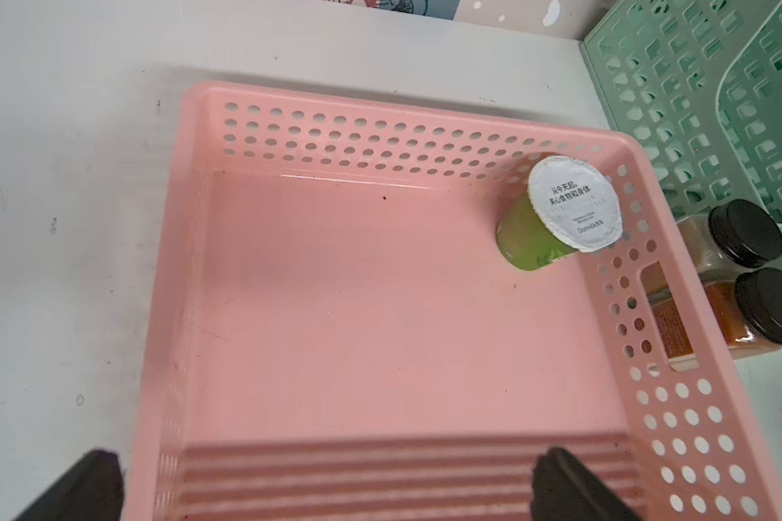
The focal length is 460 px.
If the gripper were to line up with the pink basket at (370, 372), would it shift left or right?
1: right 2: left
1
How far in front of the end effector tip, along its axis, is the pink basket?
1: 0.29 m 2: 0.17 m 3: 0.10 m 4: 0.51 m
2
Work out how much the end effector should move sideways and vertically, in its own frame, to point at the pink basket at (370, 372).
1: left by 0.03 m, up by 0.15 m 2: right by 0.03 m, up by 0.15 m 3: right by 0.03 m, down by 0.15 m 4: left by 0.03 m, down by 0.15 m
3
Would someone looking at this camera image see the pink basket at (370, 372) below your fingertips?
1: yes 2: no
2
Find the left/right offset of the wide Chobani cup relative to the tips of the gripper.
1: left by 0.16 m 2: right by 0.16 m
2
